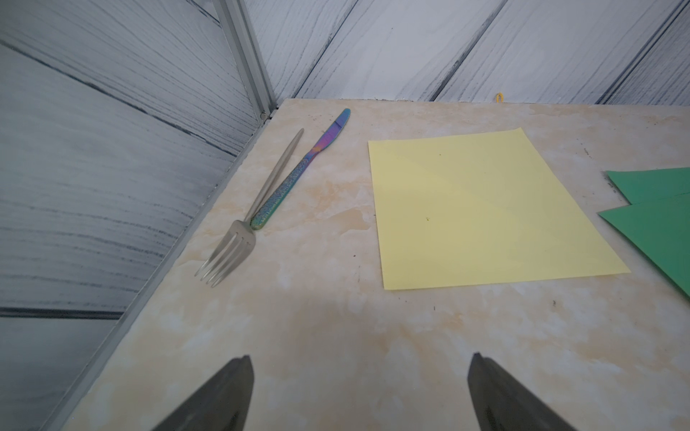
How far would I have to move to get from the spot at (x=415, y=177) to the lone yellow paper at (x=482, y=208) in a straight line?
Answer:
around 0.069 metres
The spot at (x=179, y=18) or the spot at (x=82, y=393), farther from camera?
Answer:
the spot at (x=179, y=18)
Relative to the camera, is the spot at (x=116, y=239) farther off than the spot at (x=166, y=82)?
Answer:
no
Estimate the camera's range to the lone yellow paper at (x=482, y=208).
Answer:
around 0.222 metres
Find which of the spot at (x=435, y=75) and the spot at (x=415, y=177) lies farther from the camera.
Answer:
the spot at (x=435, y=75)
In this picture, how far from the camera is the spot at (x=391, y=216)?
Answer:
around 0.224 metres
